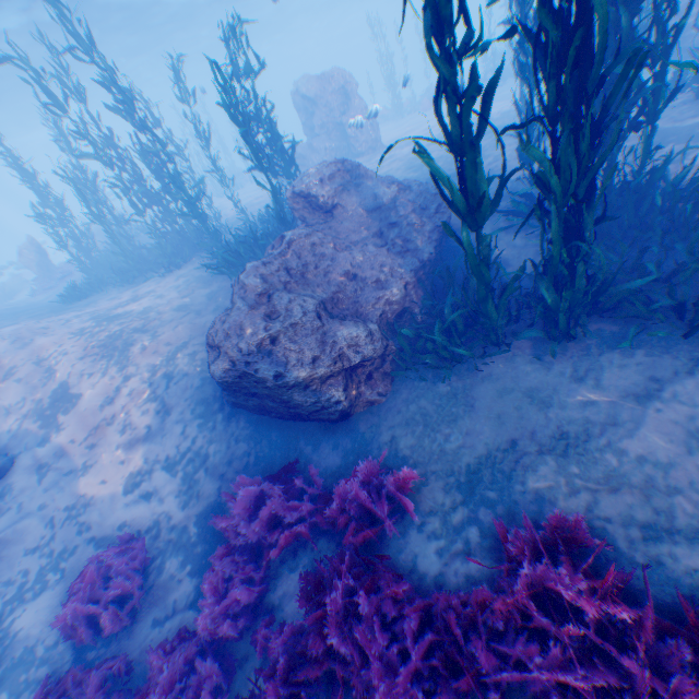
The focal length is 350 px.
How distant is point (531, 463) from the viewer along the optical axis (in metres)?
4.35

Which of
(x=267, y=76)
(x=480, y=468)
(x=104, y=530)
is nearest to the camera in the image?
(x=480, y=468)

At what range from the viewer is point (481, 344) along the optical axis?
6.24 m

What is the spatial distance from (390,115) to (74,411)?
107 ft

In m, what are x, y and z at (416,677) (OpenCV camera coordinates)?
(0.60, 2.92, 3.11)

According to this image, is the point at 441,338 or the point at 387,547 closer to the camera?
the point at 387,547

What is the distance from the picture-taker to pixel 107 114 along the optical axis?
49.0 m

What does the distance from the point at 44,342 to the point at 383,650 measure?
442 inches

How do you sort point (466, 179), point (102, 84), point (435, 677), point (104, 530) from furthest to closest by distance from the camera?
point (102, 84) → point (104, 530) → point (466, 179) → point (435, 677)

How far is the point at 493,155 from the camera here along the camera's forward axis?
10.8 m

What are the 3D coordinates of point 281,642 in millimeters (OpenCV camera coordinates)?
(-795, 3415, 4070)

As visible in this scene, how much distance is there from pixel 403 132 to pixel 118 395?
22369 millimetres

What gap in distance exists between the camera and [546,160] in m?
3.84

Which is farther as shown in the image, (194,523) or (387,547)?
(194,523)

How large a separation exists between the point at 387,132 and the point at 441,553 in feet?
92.6

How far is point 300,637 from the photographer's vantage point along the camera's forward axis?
4.05 meters

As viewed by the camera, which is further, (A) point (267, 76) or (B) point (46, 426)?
(A) point (267, 76)

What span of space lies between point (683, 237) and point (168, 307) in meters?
11.2

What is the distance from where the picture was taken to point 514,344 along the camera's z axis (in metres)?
5.91

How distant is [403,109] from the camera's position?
31.5 meters

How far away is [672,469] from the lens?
3.70 metres

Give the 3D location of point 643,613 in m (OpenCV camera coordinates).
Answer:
(2.37, 2.12, 2.81)

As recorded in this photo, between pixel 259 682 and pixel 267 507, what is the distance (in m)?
1.90
